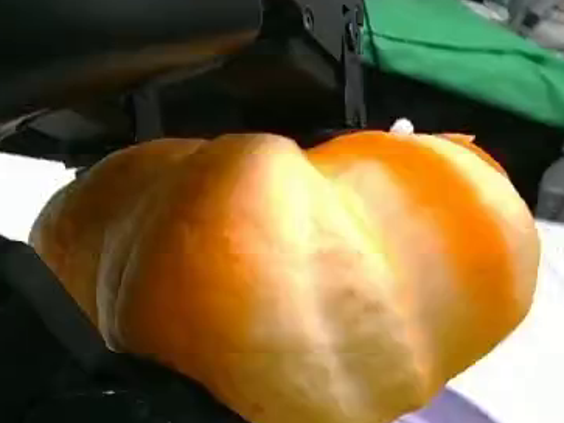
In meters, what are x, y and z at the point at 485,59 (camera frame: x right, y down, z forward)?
(0.233, -0.174, 0.701)

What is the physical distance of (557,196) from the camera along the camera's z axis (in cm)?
75.4

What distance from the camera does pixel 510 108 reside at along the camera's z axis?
693mm

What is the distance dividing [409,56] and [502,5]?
2.834ft

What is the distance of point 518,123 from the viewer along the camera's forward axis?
710 mm

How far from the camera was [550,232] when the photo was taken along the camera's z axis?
0.539 meters

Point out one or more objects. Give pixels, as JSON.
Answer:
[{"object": "bread", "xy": [302, 272]}]

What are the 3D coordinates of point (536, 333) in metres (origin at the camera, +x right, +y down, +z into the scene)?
(0.157, 0.076, 0.380)

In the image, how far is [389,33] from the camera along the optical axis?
0.691 meters

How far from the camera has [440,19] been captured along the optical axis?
88.1cm

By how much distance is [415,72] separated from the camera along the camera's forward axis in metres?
0.675

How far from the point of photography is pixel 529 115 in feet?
2.294
